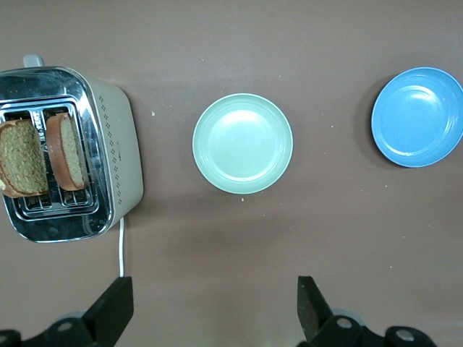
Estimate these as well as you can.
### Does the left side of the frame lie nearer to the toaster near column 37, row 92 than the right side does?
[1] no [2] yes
[2]

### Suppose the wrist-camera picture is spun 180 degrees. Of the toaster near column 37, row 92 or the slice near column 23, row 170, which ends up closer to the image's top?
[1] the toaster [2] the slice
[2]

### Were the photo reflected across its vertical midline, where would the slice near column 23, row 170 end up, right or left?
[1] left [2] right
[2]

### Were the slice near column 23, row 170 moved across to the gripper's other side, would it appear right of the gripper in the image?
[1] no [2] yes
[2]

